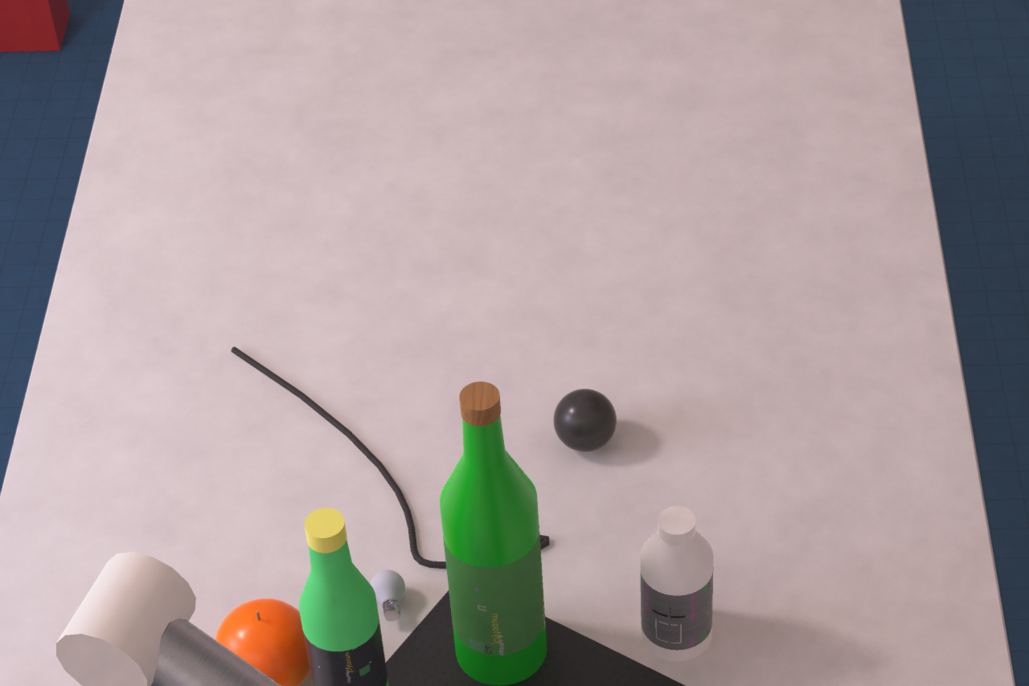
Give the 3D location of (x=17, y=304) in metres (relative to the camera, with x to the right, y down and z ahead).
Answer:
(-0.727, -0.057, 3.299)

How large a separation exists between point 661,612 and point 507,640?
0.13m

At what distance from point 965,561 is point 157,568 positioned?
0.89m

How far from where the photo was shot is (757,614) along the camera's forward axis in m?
1.89

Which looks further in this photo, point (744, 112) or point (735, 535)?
point (744, 112)

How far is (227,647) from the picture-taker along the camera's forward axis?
5.944ft

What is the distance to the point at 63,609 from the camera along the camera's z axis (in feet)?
6.34

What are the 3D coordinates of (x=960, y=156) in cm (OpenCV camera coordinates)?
(67.8, -28.4, 343.2)

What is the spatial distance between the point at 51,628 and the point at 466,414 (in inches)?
18.80

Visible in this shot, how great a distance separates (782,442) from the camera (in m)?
2.03

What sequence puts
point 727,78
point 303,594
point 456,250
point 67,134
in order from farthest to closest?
1. point 67,134
2. point 727,78
3. point 456,250
4. point 303,594

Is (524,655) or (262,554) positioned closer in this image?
(524,655)

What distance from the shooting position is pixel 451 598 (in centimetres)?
181.1

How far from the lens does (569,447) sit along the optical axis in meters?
2.02

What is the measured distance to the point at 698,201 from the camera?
2274mm

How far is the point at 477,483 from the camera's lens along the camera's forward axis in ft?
5.60

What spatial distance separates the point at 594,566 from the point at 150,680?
2.468 feet
